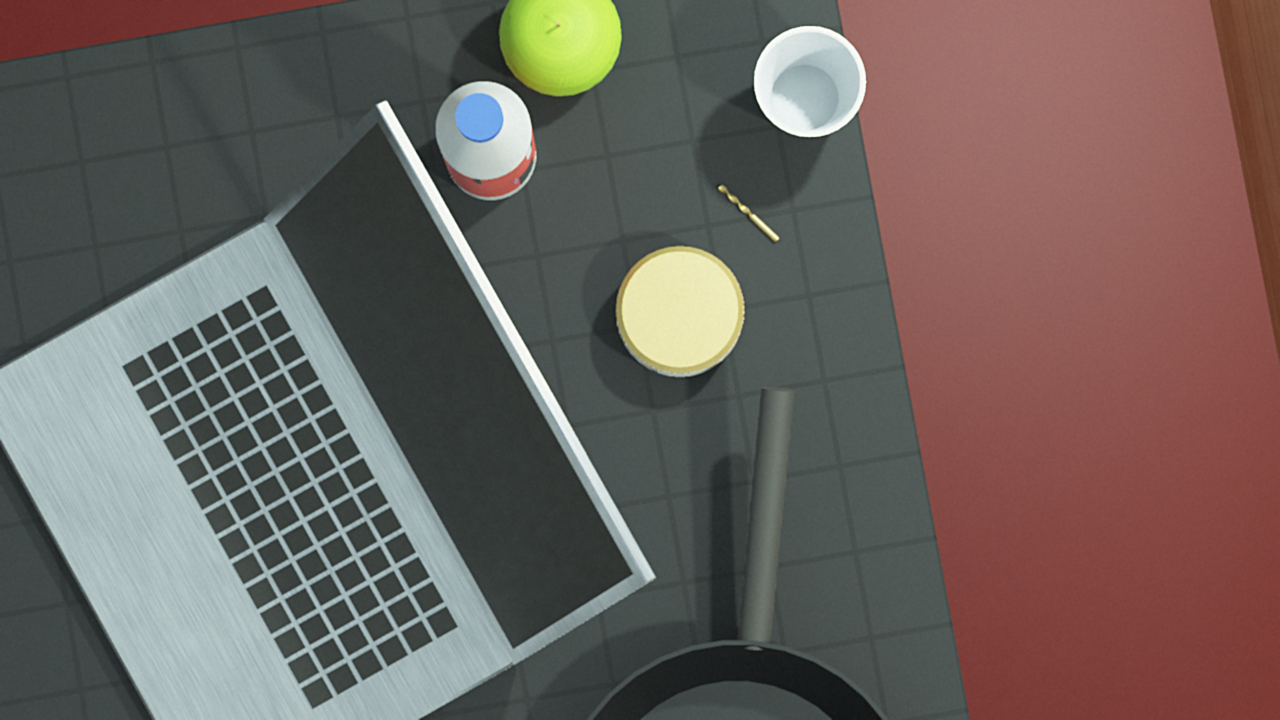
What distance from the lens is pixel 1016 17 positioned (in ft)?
10.515

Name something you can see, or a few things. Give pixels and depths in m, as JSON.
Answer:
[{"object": "can", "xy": [679, 311], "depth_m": 2.545}, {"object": "laptop", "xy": [317, 463], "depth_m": 2.559}]

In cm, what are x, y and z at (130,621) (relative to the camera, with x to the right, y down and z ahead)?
(-34.0, 17.4, 255.2)

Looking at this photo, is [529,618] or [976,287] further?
[976,287]

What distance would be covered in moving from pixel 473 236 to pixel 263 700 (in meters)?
0.341

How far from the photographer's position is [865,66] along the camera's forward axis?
320.2cm

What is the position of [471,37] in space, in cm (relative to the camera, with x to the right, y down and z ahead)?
(-11.4, -21.9, 259.6)

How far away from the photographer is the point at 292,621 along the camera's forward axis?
100.46 inches

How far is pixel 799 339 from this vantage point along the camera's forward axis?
257.9 cm

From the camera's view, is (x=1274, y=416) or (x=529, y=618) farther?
(x=1274, y=416)

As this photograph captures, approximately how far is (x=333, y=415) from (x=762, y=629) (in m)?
0.321

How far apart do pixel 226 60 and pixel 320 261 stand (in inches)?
6.51

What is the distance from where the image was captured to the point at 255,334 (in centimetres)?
256.6

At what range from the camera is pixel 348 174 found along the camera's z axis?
2457 mm

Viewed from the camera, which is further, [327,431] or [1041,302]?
[1041,302]

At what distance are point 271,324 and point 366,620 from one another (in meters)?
0.208

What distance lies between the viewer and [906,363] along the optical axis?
318.1cm

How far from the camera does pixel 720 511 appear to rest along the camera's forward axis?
2569 millimetres
